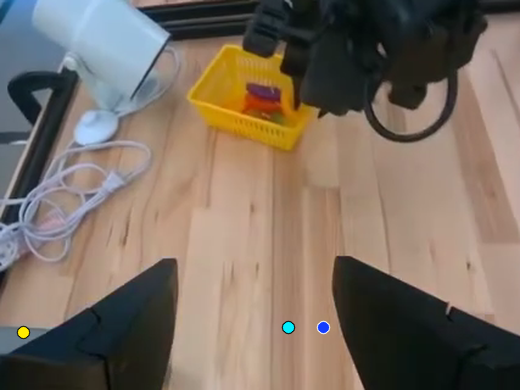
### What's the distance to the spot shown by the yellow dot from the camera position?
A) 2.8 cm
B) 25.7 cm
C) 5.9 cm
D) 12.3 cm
B

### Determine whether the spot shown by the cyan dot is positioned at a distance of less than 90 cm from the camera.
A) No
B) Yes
B

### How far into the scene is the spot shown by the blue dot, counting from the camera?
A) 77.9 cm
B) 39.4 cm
B

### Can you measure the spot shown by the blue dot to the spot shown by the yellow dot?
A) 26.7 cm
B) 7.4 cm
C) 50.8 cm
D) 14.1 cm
A

